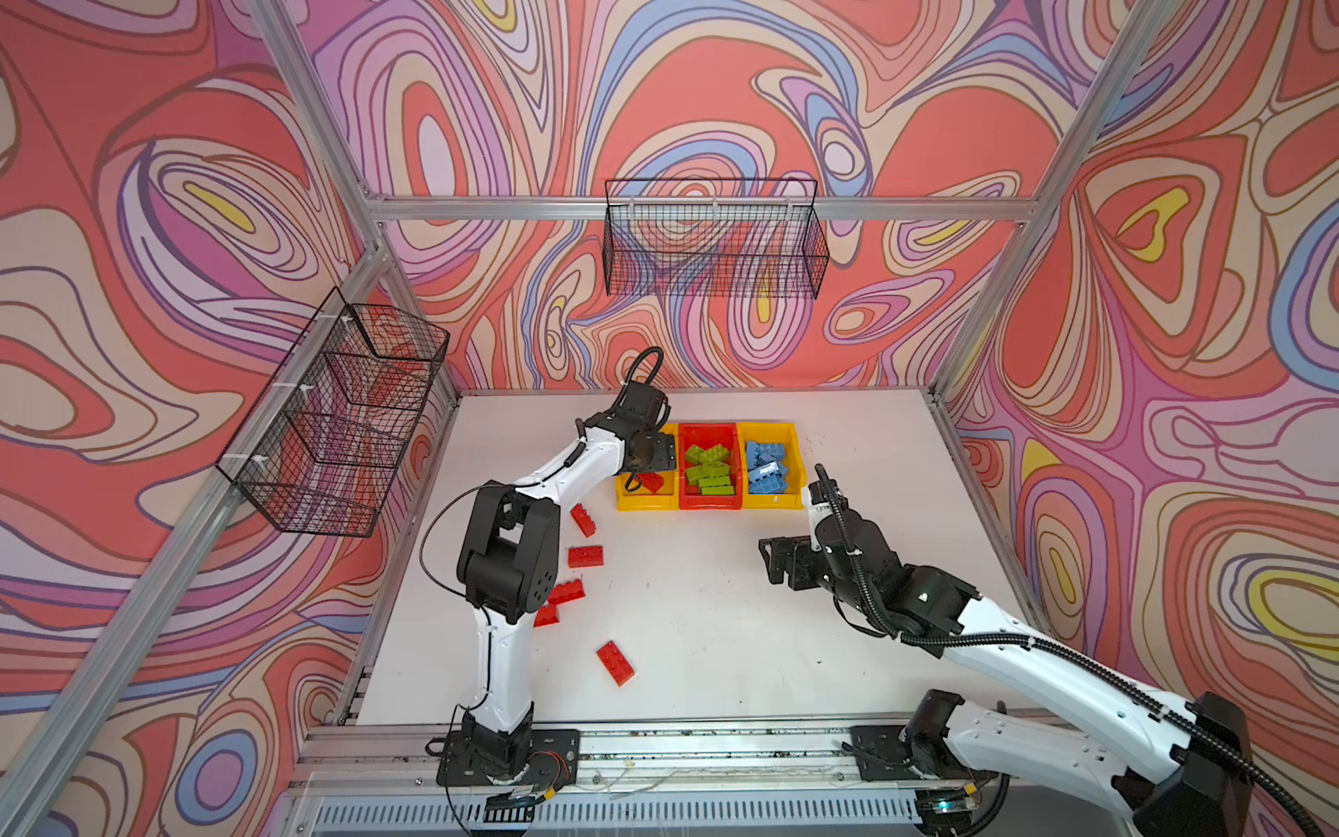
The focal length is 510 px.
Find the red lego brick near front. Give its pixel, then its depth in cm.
(621, 671), 81.3 cm
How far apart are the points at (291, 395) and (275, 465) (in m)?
0.099
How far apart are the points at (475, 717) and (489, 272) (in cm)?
81.3
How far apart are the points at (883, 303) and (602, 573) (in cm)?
82.7
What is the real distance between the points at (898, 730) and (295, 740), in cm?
88.8
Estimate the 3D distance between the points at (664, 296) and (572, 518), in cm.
50.8
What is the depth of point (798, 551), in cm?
68.1
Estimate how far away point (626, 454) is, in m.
0.730
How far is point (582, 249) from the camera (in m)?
1.012
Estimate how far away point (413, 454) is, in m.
1.112
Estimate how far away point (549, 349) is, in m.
1.199
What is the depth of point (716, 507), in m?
1.004
